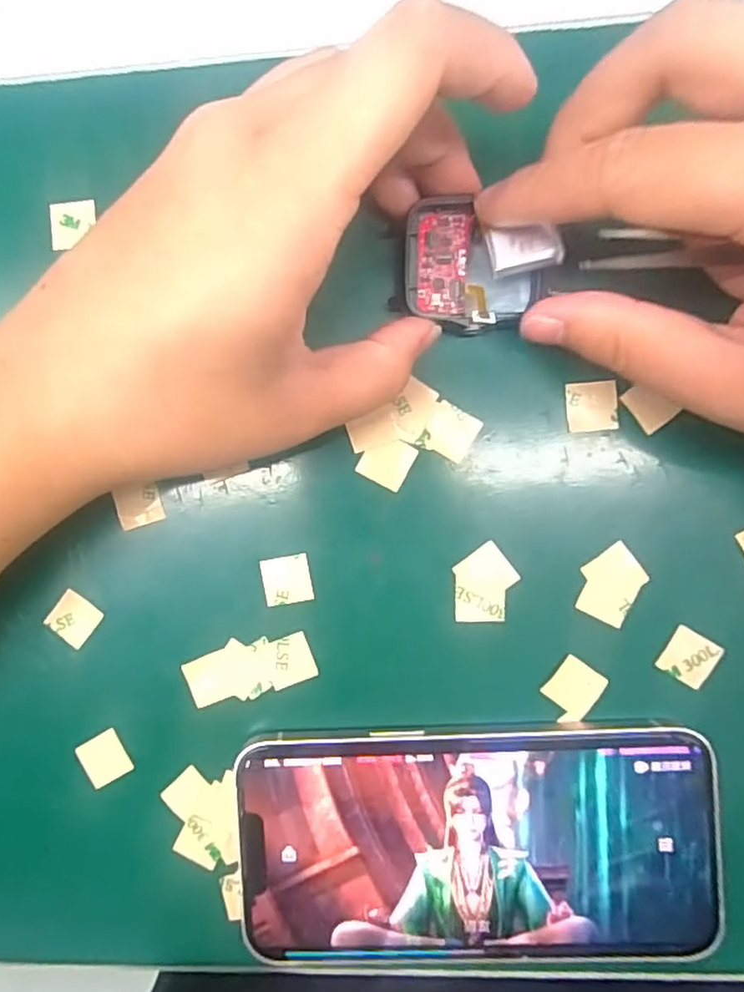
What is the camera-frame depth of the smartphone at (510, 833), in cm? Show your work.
Opposite edges: (238, 858), (721, 842)
Physical span across the line of sight ≈ 15.1 cm
Apparent span = √((721 - 238)² + (858 - 842)²) = 483 px
Focal length ≈ 630 px
Distance = focal length · physical span / apparent span = 630 · 15.1 / 483 = 19.7 cm
